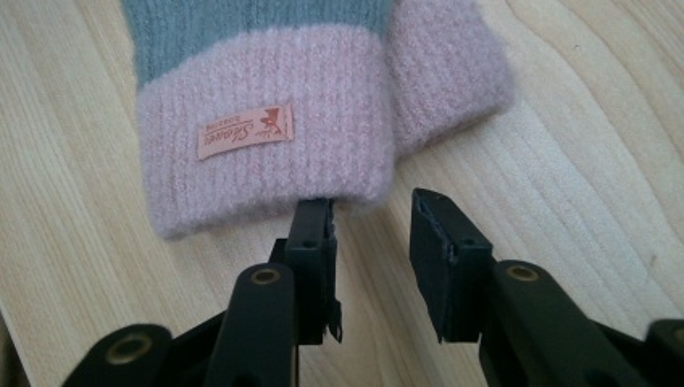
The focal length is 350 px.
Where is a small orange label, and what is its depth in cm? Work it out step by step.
Pixel: (257, 126)
Opposite edges: (241, 113), (248, 145)
Span in the image = √((248 − 241)² + (145 − 113)²) = 33 px
Physical span ≈ 1.1 cm
Distance = focal length × physical span ÷ span in the image = 350 × 1.1 ÷ 33 = 11.7 cm
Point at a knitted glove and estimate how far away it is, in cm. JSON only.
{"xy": [262, 57], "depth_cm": 11.2}
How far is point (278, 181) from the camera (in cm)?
10.5
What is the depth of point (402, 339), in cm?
12.2
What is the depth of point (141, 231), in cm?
13.4
